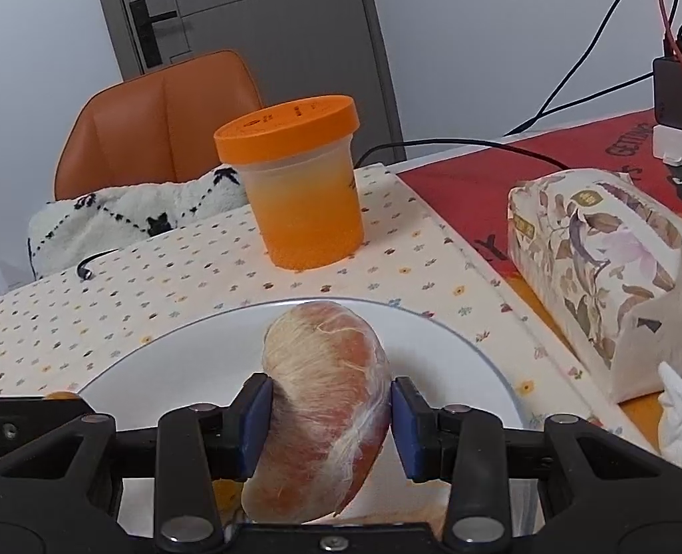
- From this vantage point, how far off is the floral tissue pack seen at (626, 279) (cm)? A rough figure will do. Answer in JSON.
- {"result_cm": 17}
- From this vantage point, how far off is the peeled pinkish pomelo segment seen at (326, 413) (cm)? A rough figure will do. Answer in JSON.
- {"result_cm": 13}
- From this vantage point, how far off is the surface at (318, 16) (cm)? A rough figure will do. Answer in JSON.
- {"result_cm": 151}
